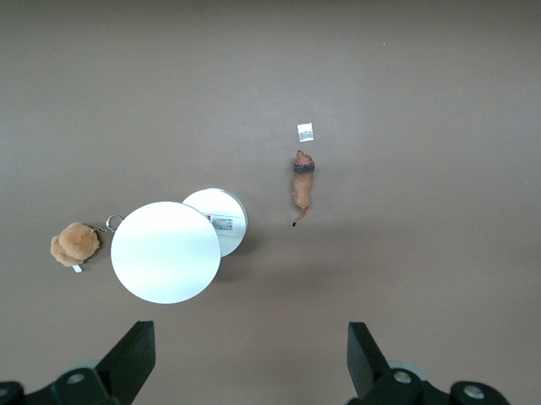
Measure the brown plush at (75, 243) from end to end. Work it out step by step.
True span ≈ 7.8 cm
Opposite edges: (56, 258), (94, 230)
Span in pixels = sqrt((94 - 56)^2 + (258 - 230)^2) = 47 px
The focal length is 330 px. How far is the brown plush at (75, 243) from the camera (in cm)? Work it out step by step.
Distance = focal length * true span / span in pixels = 330 * 7.8 / 47 = 54.8 cm
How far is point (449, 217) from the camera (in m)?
0.574
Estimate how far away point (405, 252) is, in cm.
58.3
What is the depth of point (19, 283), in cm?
59.8
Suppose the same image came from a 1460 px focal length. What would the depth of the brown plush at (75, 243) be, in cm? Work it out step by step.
Distance = focal length * true span / span in pixels = 1460 * 7.8 / 47 = 242.3 cm
